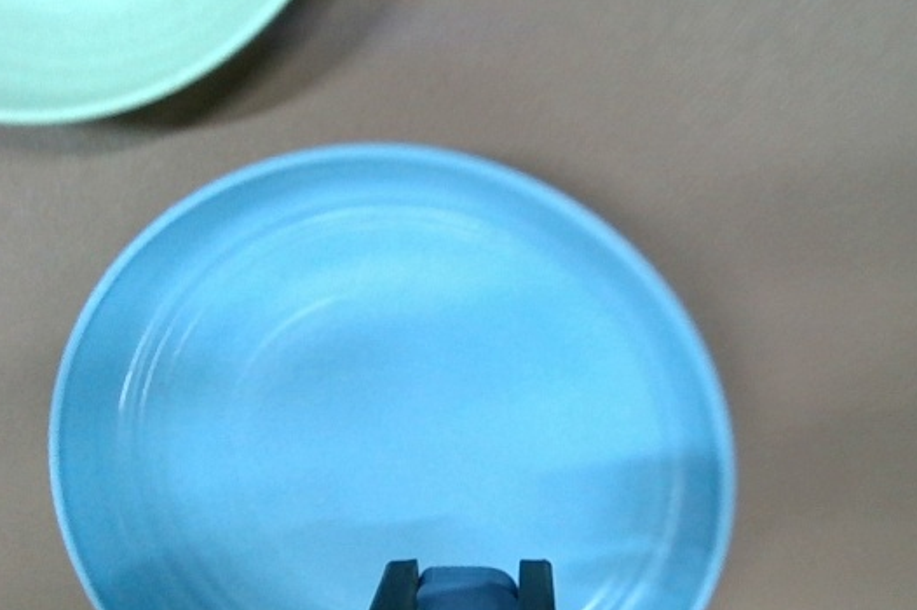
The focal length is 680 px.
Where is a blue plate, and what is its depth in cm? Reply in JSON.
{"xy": [363, 356], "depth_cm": 20.5}
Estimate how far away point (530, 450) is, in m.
0.210
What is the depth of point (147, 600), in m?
0.211
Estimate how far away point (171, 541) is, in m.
0.214
